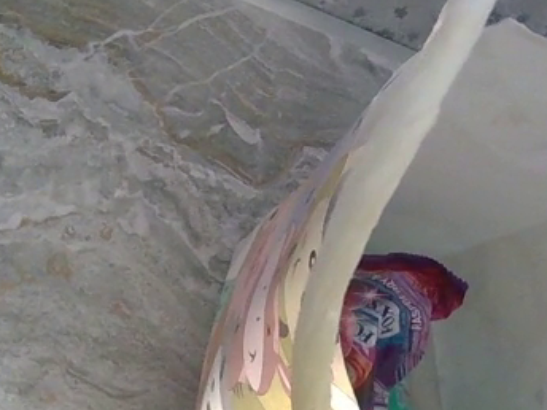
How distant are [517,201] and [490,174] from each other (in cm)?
2.7

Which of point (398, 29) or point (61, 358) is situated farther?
point (398, 29)

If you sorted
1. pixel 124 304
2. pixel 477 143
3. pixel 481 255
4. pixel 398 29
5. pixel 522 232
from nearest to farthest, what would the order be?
pixel 477 143, pixel 522 232, pixel 481 255, pixel 124 304, pixel 398 29

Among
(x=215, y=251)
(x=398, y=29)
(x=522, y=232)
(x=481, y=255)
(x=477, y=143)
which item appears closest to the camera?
(x=477, y=143)

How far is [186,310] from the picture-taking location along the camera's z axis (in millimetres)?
385

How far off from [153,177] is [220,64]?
0.330 feet

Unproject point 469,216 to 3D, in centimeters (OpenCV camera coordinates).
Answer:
(9.9, 0.6, 31.0)

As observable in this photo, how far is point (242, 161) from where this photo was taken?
0.433 m

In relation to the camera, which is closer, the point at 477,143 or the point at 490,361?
the point at 477,143

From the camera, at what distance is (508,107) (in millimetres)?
222

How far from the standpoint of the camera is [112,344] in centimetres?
36.1

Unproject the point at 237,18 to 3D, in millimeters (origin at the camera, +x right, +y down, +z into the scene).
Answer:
(-26, -134, 469)

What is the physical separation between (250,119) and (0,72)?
16.0 cm

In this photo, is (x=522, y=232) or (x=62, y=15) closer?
(x=522, y=232)

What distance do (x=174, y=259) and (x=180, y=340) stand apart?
0.051 metres

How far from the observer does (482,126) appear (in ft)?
0.771

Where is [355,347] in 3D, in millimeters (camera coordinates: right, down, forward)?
(35, 62, 265)

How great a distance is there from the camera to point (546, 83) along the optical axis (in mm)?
206

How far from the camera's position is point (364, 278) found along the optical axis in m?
0.279

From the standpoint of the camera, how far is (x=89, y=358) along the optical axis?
35.3 cm

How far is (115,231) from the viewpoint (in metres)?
0.383

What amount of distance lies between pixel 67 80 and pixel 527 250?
289 millimetres

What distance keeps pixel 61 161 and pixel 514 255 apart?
26.5 centimetres
